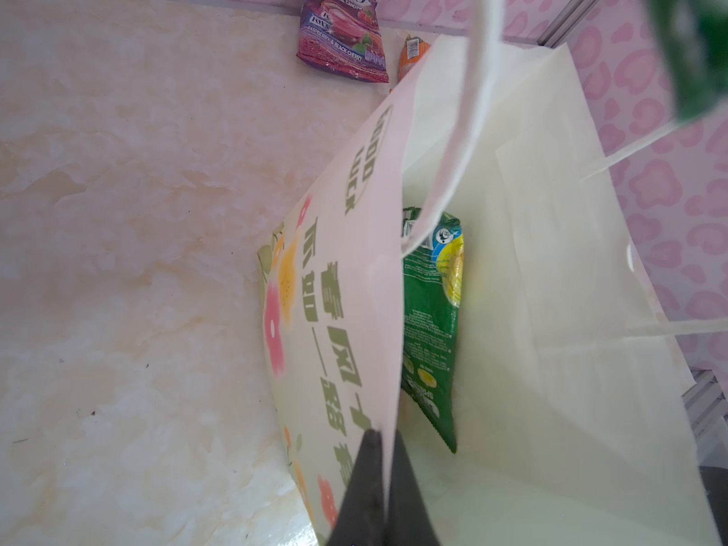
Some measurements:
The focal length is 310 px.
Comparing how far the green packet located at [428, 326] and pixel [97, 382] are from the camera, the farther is pixel [97, 382].
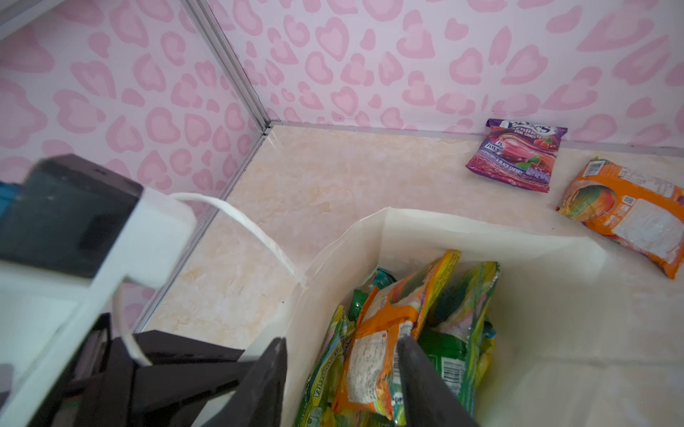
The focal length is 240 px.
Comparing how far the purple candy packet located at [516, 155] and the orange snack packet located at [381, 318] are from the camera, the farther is the purple candy packet.
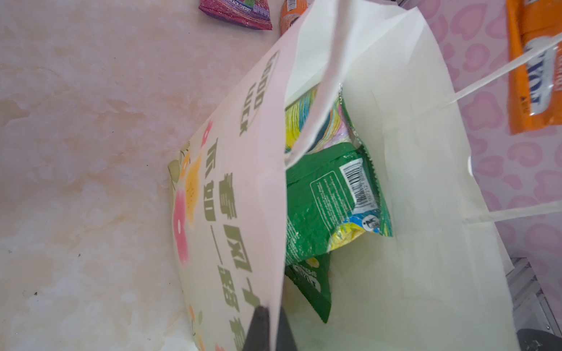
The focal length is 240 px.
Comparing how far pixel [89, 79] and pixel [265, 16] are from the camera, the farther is pixel [265, 16].
